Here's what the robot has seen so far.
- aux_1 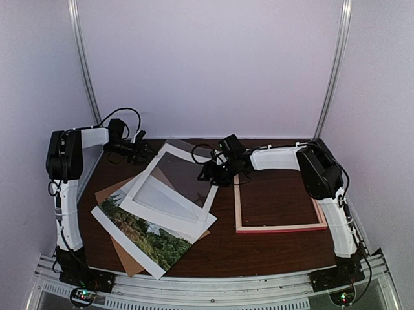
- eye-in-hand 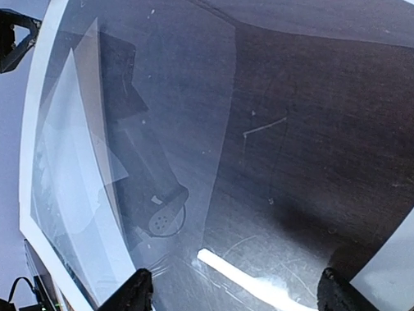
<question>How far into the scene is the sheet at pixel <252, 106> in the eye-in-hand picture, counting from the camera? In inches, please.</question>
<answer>4.4</answer>
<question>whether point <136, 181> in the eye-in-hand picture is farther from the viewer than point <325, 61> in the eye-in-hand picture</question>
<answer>Yes</answer>
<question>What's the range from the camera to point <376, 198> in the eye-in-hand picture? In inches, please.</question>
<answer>3.1</answer>
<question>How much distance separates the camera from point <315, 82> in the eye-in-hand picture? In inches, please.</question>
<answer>3.6</answer>
